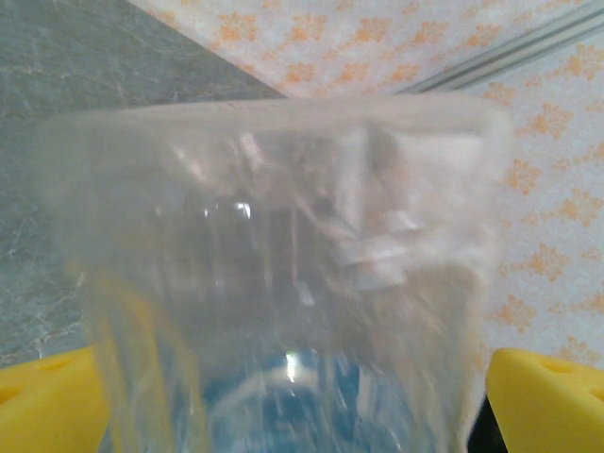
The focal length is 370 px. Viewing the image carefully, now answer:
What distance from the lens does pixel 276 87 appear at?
581mm

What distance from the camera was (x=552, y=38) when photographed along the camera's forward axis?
56.4 centimetres

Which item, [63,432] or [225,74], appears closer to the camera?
[63,432]

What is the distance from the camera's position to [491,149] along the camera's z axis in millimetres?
621

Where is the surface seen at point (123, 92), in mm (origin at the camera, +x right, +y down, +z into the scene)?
(-160, -124, 339)

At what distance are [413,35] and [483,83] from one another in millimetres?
180

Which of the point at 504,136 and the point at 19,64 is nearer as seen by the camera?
the point at 19,64

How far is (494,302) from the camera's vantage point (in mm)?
596

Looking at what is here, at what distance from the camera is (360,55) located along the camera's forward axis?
1.847 ft

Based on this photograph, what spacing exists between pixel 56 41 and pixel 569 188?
66.3 cm

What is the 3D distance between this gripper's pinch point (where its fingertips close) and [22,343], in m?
0.22

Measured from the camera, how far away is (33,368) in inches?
3.02

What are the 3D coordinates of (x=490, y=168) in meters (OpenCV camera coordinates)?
(0.323, -0.099, 0.618)

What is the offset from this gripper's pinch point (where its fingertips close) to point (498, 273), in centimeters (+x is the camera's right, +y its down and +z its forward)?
(32.4, 3.9, 50.3)

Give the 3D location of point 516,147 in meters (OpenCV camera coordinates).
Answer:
(0.356, -0.129, 0.597)

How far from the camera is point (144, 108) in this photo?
14.05 inches

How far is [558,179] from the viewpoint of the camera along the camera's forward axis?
1.844ft

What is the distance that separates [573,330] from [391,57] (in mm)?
491

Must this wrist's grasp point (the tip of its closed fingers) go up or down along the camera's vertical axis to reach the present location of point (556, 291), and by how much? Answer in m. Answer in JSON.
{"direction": "down", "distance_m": 0.061}

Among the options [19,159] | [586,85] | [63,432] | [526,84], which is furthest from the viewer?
[526,84]

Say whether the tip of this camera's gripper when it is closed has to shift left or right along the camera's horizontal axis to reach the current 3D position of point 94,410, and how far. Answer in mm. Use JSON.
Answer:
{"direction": "left", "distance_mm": 48}

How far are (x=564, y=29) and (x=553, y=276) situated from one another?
37.3 cm

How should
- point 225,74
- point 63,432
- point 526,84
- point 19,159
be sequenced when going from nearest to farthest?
point 63,432, point 19,159, point 225,74, point 526,84

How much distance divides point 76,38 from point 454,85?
0.57 metres

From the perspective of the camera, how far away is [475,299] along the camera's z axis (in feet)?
2.00

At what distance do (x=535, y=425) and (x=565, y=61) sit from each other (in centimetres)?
68.1

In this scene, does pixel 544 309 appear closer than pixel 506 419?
No
